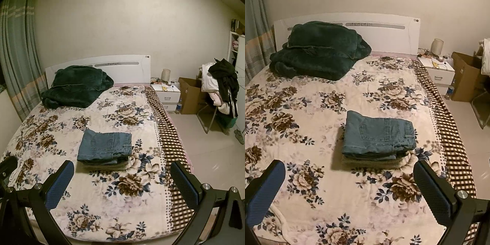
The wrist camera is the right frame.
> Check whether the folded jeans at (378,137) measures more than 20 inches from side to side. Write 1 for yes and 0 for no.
0
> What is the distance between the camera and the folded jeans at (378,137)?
25.3 inches.
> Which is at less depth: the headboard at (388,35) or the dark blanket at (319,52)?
The dark blanket.
